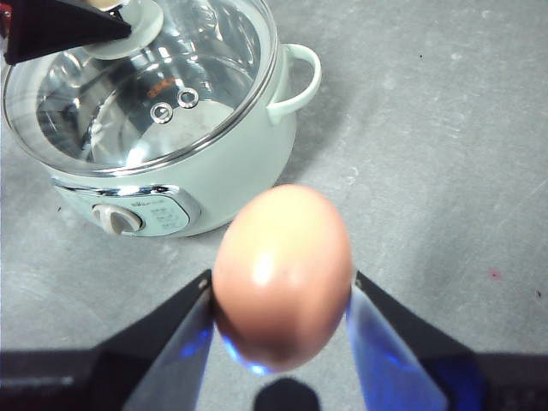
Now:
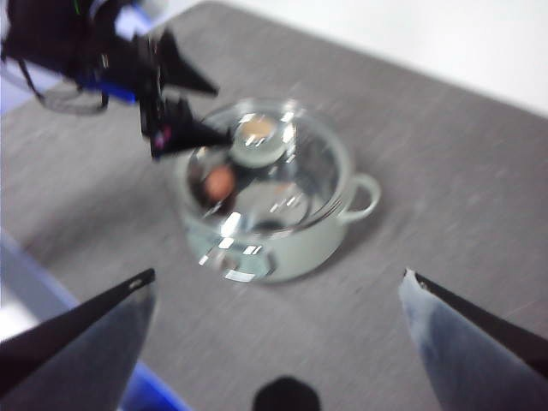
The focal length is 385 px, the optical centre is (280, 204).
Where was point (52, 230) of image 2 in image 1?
out of view
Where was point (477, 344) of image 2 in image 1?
on the gripper
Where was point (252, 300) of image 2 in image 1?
[188, 260]
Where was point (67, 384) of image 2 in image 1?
on the gripper
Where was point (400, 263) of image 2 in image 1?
[374, 164]
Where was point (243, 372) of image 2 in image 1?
hidden
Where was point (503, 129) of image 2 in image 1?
out of view
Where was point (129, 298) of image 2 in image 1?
on the gripper
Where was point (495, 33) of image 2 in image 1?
out of view
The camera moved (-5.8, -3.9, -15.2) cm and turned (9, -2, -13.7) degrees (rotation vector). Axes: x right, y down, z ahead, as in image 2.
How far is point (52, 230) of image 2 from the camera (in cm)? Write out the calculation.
Match in image 1: out of view, so can't triangulate
Estimated depth: about 60.6 cm
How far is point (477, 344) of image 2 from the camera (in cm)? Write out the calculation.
Match in image 1: it moves with the camera, so can't triangulate
Estimated depth: about 9.0 cm
